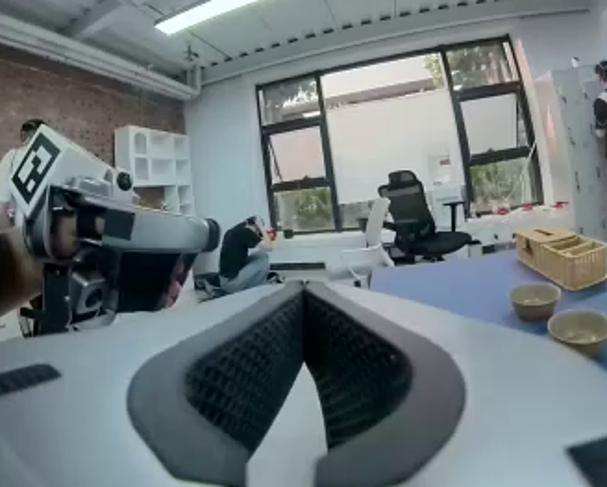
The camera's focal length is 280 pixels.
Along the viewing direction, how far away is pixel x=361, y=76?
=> About 317.6cm
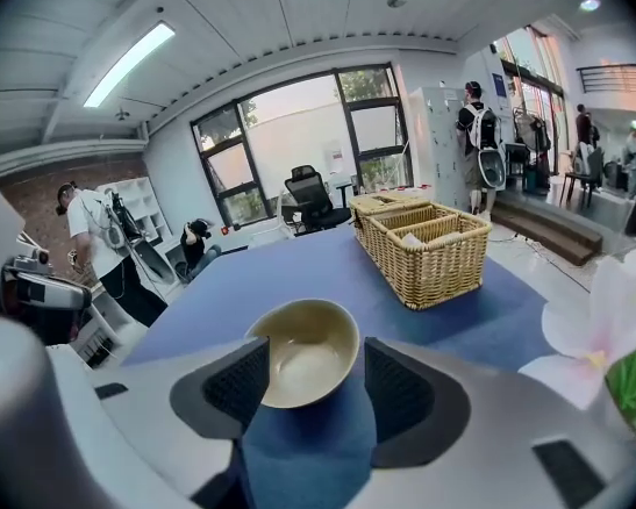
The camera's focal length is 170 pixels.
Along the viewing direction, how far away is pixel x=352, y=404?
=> About 12.9cm
